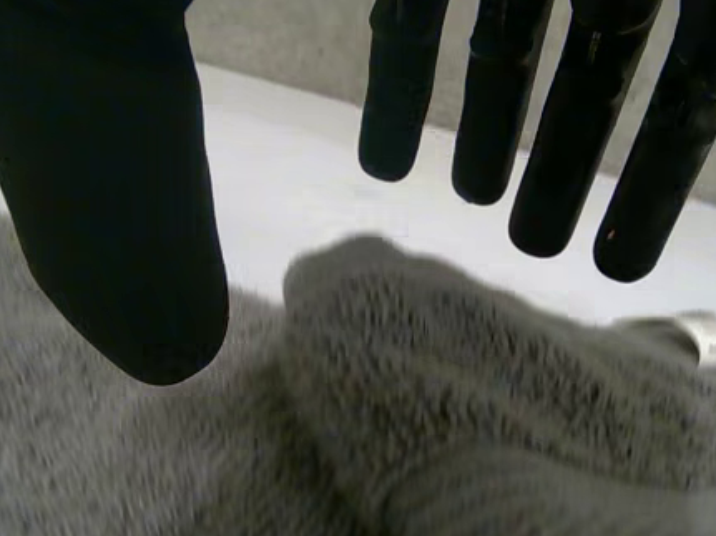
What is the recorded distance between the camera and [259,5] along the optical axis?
0.614 meters

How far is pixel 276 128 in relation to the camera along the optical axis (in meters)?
0.482

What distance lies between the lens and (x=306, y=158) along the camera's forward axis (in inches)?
17.25

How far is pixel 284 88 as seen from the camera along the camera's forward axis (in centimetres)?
59.0

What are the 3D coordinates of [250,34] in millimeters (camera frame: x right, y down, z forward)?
(-98, -215, 626)

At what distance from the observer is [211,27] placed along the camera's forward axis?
641mm

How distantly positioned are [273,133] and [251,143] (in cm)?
3.1

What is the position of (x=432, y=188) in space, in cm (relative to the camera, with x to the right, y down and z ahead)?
(4.9, -5.1, 42.3)

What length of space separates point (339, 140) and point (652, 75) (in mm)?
242

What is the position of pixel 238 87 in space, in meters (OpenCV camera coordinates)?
(-0.101, -0.153, 0.575)

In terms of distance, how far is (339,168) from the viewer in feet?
1.407

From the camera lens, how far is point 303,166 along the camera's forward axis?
0.423 metres

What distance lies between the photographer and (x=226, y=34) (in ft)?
2.087

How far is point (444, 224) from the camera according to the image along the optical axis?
379 mm
